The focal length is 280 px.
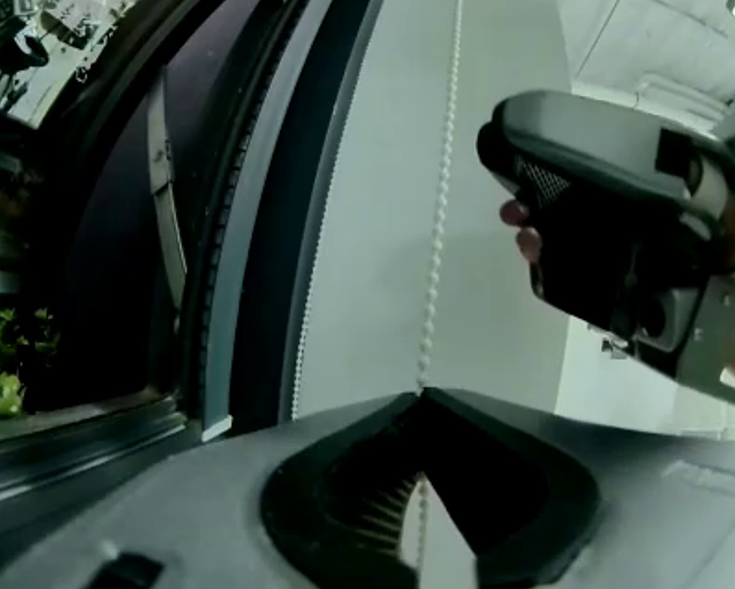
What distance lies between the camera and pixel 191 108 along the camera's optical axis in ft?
0.859

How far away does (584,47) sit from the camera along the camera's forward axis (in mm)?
974

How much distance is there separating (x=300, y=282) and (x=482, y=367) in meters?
0.162

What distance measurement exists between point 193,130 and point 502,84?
1.086 feet

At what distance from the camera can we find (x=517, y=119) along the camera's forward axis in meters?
0.082

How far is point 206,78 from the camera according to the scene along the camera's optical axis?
10.68 inches

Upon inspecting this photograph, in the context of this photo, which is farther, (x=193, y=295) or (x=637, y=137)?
(x=193, y=295)

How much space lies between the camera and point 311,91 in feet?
0.730

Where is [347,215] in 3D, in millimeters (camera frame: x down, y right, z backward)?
(-71, -19, -245)

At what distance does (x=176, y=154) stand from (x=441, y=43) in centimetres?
31.2

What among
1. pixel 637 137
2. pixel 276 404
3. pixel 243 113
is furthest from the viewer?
pixel 276 404

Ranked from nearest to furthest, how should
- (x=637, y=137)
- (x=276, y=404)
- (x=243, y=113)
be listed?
(x=637, y=137) < (x=243, y=113) < (x=276, y=404)

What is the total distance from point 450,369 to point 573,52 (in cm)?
209.9

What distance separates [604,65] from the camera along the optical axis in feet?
3.357

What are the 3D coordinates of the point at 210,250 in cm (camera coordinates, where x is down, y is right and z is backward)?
(-2.9, -11.4, -19.0)

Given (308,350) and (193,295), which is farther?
(308,350)

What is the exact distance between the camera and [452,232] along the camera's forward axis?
220mm

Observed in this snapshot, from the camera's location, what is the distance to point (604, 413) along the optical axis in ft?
4.366

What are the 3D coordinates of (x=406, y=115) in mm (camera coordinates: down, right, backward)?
(-173, 34, -235)

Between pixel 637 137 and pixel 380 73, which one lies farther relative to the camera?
pixel 380 73

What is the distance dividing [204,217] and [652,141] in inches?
10.18

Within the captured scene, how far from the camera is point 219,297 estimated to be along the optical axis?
19.2 centimetres

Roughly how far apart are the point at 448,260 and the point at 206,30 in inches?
19.65
